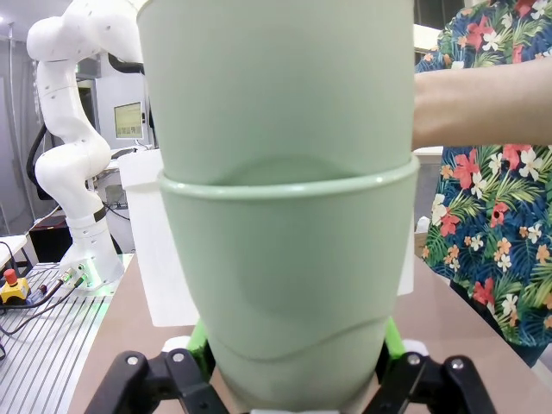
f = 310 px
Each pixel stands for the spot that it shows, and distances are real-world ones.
Judging from the image, how far is pixel (230, 114) from pixel (62, 341)? approx. 0.760 m
Can you tell how far pixel (90, 68) is from the camera? approx. 3.898 m
Depth-wise, pixel (230, 114) or pixel (474, 280): which comes first? pixel (230, 114)
Depth order question: does pixel (62, 341) come after pixel (460, 367) going away from the camera? yep
Distance of pixel (281, 317) from the lens? approx. 0.073 m
What's the distance from my viewpoint to pixel (102, 185)? approx. 2.384 m
